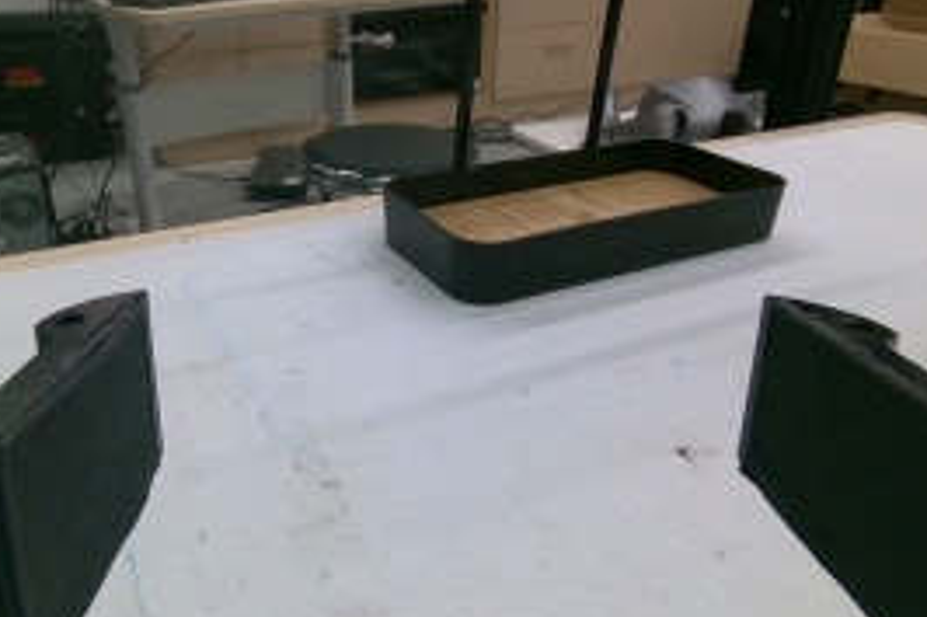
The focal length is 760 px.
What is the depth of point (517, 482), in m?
0.237
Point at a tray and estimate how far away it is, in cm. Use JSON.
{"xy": [677, 214], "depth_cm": 36.5}
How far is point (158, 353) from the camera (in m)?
0.308
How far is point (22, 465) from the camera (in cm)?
6.8
